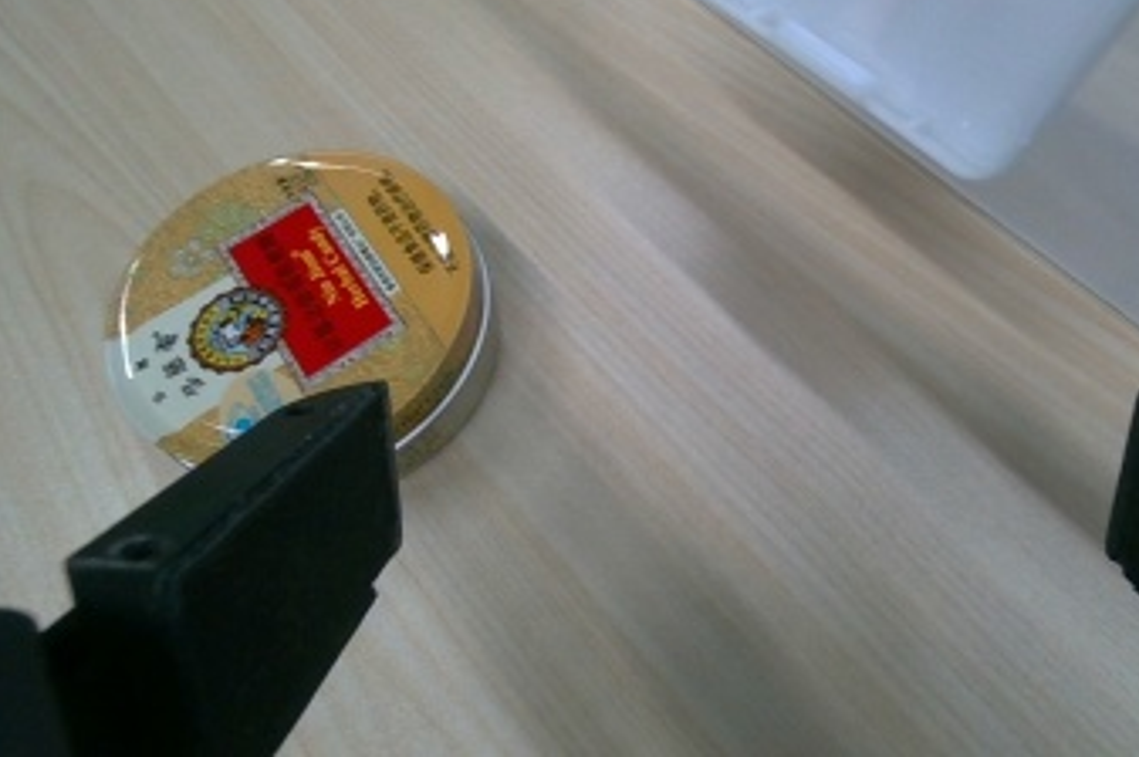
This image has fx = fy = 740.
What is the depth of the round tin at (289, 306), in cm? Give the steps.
Real size ≈ 7.1 cm
Endpoints: (110, 318), (488, 294)
Size in pixels = √((488 − 110)² + (318 − 294)²) = 379 px
Distance = focal length × real size / size in pixels = 740 × 7.1 / 379 = 13.9 cm
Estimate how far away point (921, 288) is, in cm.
16.4
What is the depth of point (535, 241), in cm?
17.1
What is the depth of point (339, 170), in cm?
15.2
